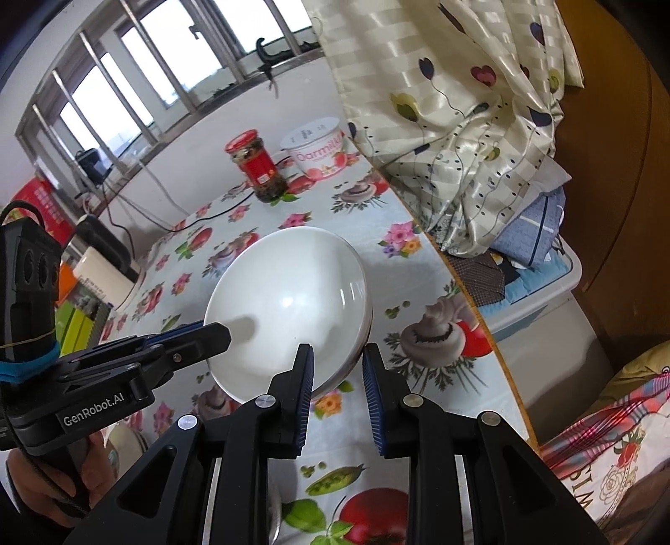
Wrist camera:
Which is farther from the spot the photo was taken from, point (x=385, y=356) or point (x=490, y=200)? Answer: point (x=490, y=200)
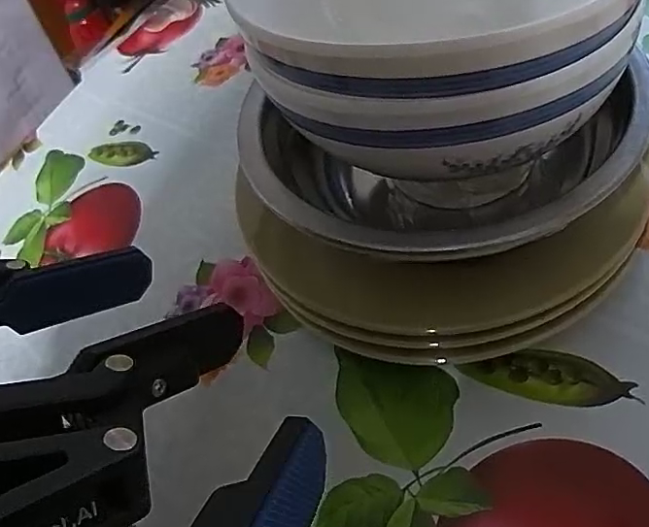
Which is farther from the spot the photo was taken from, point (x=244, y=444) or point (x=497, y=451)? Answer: point (x=244, y=444)
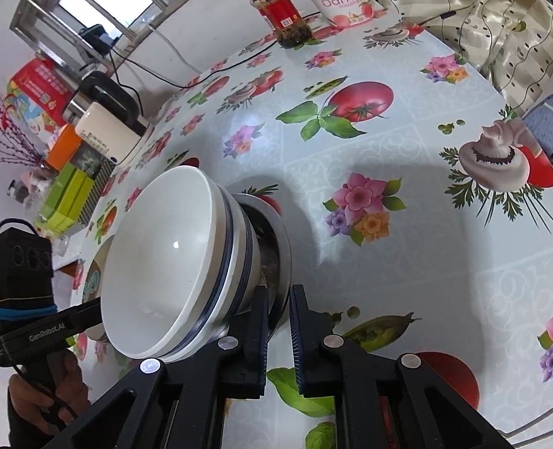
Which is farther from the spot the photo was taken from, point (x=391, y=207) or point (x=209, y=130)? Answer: point (x=209, y=130)
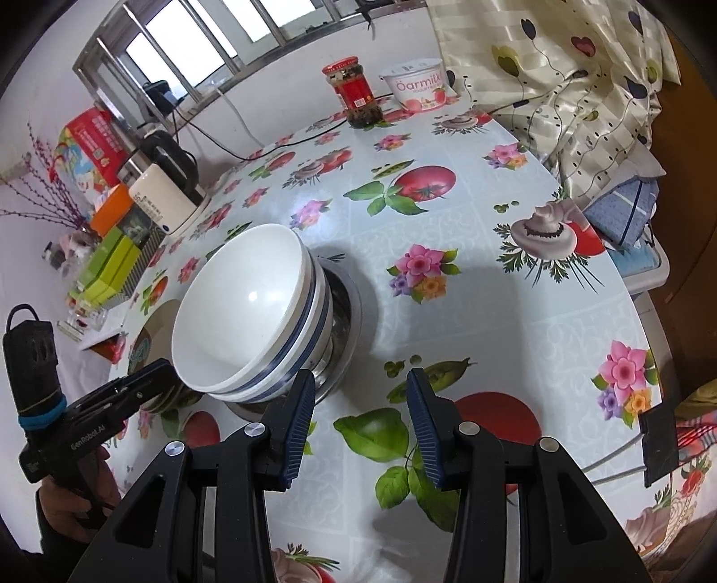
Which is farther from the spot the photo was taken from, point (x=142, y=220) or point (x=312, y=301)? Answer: point (x=142, y=220)
